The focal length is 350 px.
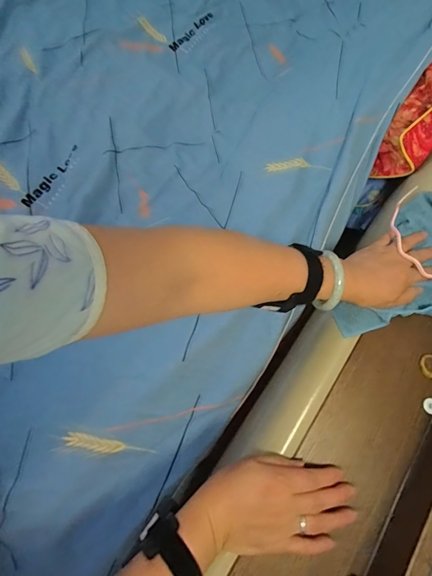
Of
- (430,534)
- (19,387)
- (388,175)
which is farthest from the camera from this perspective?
(19,387)

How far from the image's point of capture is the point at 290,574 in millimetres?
415

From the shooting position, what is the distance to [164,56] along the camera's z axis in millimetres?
880

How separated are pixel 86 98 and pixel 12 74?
207 mm

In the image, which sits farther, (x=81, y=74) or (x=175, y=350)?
(x=81, y=74)

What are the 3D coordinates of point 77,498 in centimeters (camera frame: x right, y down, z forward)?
(-19.7, 29.5, 61.3)

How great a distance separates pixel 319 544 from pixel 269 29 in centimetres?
113.6

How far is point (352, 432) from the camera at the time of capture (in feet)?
1.421

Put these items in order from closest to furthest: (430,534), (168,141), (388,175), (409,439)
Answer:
1. (430,534)
2. (409,439)
3. (388,175)
4. (168,141)

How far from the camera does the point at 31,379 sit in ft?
2.178

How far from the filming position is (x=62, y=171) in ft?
2.758

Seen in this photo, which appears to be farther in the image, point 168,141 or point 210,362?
point 168,141

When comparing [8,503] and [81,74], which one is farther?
[81,74]

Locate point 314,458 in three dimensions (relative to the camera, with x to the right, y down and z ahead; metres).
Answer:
(0.114, 0.184, 0.433)

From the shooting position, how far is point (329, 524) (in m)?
0.406

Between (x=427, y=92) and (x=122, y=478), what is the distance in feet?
2.680

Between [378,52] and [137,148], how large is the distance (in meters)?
0.574

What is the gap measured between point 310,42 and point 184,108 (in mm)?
409

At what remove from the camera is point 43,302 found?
0.732 ft

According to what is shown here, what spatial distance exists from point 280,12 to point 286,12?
18mm

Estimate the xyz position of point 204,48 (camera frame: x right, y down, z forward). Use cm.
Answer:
(-3.4, -67.4, 87.7)

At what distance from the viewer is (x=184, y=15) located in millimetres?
903

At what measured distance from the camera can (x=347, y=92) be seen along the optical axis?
61.4 centimetres
